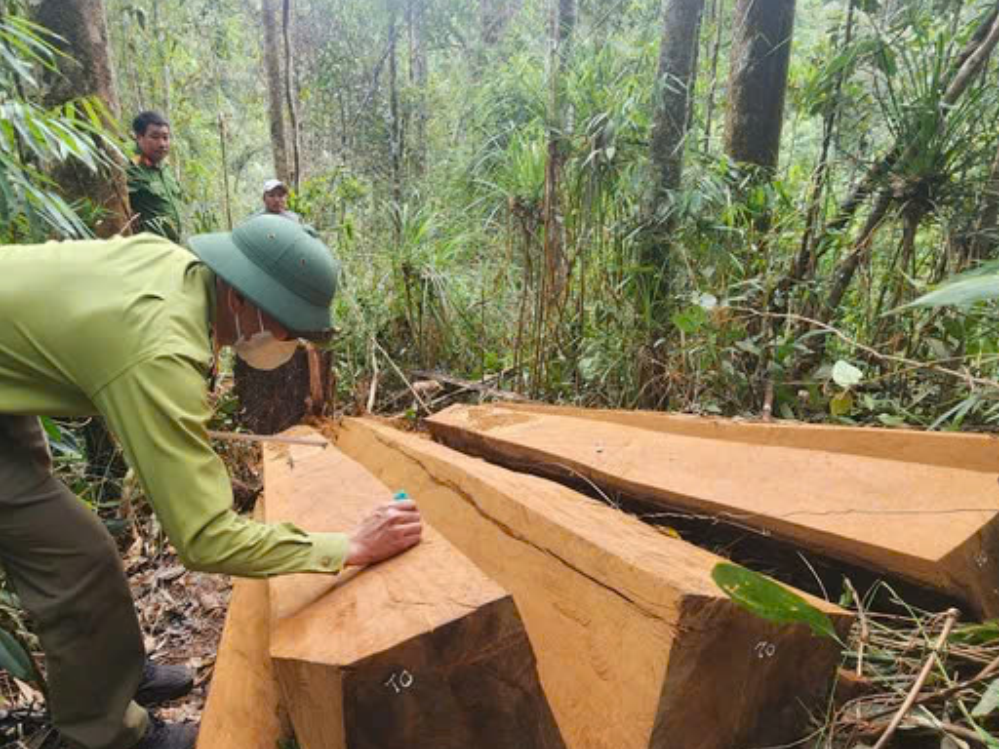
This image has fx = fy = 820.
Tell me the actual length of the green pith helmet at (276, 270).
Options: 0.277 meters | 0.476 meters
0.277 meters
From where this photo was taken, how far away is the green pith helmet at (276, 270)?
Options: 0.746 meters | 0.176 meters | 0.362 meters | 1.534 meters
1.534 meters
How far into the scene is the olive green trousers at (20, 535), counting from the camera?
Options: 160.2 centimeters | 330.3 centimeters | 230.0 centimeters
160.2 centimeters
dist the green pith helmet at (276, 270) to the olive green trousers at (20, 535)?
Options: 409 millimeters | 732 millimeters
732 millimeters
